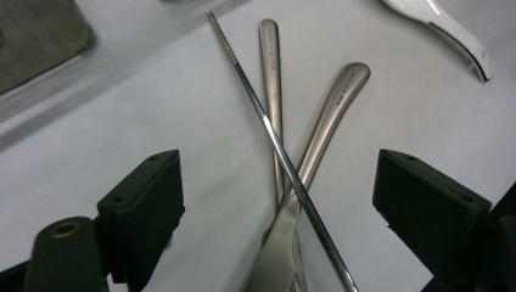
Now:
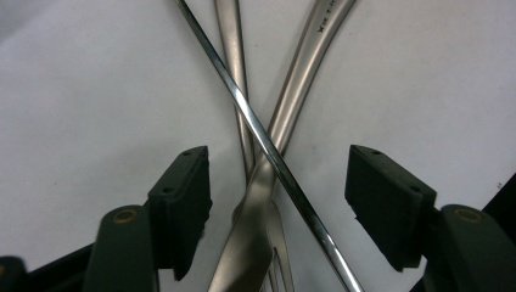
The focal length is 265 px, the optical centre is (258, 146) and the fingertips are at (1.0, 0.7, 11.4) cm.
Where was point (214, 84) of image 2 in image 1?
[258, 134]
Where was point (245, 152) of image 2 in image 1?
[277, 188]
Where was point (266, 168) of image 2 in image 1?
[294, 200]
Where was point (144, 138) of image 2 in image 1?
[201, 169]
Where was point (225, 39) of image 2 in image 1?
[269, 102]
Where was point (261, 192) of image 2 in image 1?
[287, 220]
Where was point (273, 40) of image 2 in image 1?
[302, 107]
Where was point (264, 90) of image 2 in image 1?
[294, 142]
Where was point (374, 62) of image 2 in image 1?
[374, 129]
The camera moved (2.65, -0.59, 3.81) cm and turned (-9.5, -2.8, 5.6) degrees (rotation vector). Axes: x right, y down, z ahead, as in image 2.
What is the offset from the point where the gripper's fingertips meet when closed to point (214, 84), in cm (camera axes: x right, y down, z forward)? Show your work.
Match in image 1: (258, 134)
Lens distortion: small
Without the rotation = (258, 134) rotated by (9.5, 2.8, -5.6) degrees = (268, 89)
Shift in x = 268 − 214 = 54 px
Pixels from centre = 268 − 258 = 10 px
Depth = (focal length × move right − pixels from centre × move ahead) ÷ shift = (265 × 2.65 − 10 × 3.81) ÷ 54 = (702.25 − 38.1) ÷ 54 = 664.15 ÷ 54 = 12.3 cm
Right of the camera = (x − centre x) × depth ÷ focal length = (214 − 258) × 12.3 ÷ 265 = -2.0 cm
Down from the camera = (y − centre y) × depth ÷ focal length = (84 − 146) × 12.3 ÷ 265 = -2.9 cm
Offset = (right, down, depth) − fingertips = (-2.0, -2.9, 12.3) − (1.0, 0.7, 11.4) = (-3.0, -3.6, 0.9) cm
Would closing now pinch that exact spot? no
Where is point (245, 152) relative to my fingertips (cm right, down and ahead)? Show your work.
Match in image 1: (277, 188)
Lens distortion: small
Without the rotation = (277, 188) rotated by (9.5, 2.8, -5.6) degrees = (292, 141)
Shift in x = 292 − 245 = 47 px
Pixels from centre = 292 − 258 = 34 px
Depth = (focal length × move right − pixels from centre × move ahead) ÷ shift = (265 × 2.65 − 34 × 3.81) ÷ 47 = (702.25 − 129.54) ÷ 47 = 572.71 ÷ 47 = 12.2 cm
Right of the camera = (x − centre x) × depth ÷ focal length = (245 − 258) × 12.2 ÷ 265 = -0.6 cm
Down from the camera = (y − centre y) × depth ÷ focal length = (152 − 146) × 12.2 ÷ 265 = 0.3 cm
Offset = (right, down, depth) − fingertips = (-0.6, 0.3, 12.2) − (1.0, 0.7, 11.4) = (-1.6, -0.4, 0.8) cm
Would closing now pinch that exact spot? maybe
